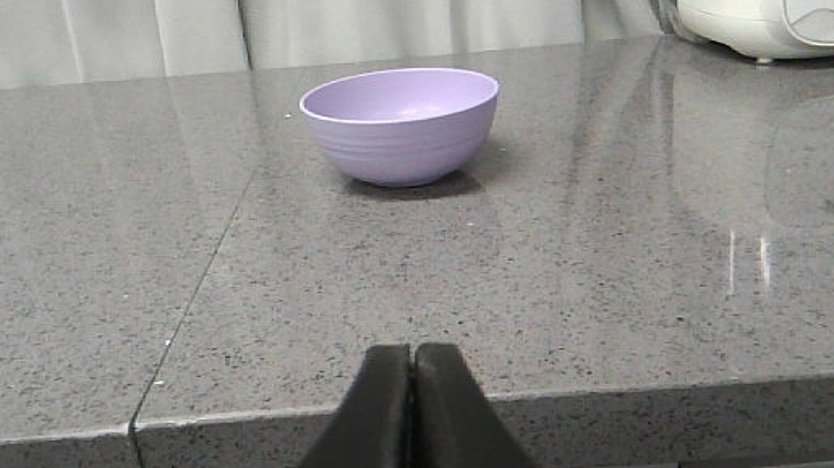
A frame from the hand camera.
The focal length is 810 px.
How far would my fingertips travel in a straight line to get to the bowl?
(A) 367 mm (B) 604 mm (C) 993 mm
(A)
